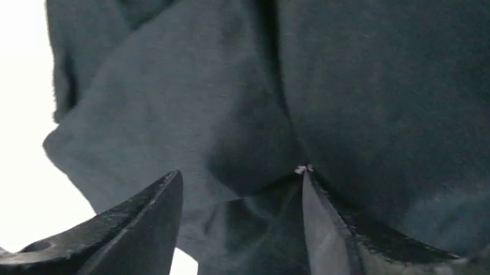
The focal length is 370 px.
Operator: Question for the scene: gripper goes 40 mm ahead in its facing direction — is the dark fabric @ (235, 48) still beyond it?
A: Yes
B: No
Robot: B
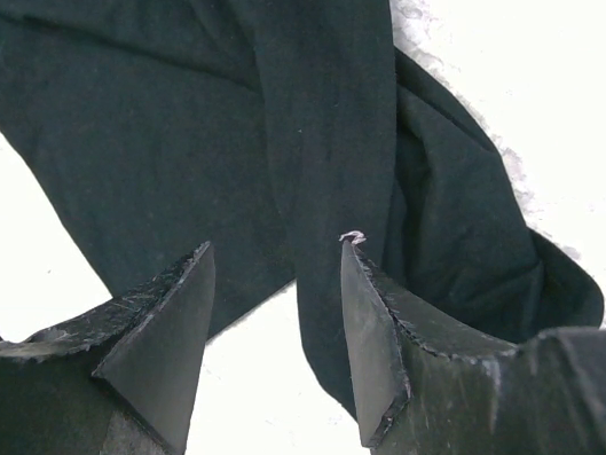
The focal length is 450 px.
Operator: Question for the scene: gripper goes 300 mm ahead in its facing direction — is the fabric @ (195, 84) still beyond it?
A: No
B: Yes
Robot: A
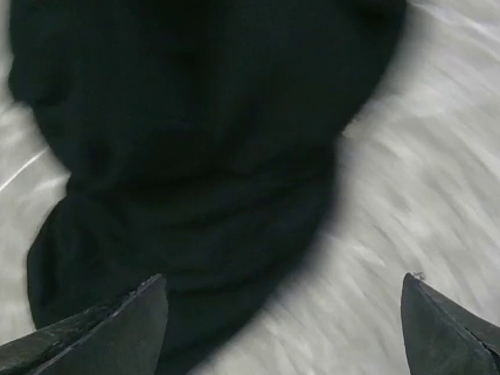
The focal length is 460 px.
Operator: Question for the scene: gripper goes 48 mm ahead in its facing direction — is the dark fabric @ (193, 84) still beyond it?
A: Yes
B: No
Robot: A
